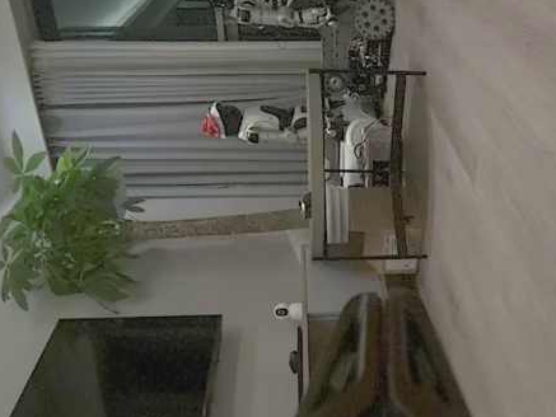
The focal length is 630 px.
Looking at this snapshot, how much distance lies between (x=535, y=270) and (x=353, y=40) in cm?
234.4

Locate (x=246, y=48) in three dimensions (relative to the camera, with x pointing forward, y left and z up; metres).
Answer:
(3.919, 0.179, 0.960)

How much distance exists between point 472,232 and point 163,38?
2.950m

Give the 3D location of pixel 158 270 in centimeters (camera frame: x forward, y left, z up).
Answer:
(352.0, 61.7, -33.2)

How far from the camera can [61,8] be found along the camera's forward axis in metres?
4.245

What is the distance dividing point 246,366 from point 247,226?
2.388ft

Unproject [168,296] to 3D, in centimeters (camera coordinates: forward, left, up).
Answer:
(330.8, 53.1, -44.7)

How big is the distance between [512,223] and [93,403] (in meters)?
1.991

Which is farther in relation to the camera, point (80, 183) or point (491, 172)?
point (80, 183)

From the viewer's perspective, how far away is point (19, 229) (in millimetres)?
3858

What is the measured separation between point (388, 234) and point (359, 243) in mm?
137

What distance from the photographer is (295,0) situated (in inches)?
135.60

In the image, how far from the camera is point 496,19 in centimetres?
155.7

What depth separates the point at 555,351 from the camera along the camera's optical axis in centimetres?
123.3

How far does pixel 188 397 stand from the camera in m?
2.688

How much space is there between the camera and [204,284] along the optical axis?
3358mm

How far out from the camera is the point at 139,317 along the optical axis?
126.90 inches

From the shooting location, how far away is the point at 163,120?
4095 millimetres

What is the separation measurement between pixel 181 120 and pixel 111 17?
2.726 ft
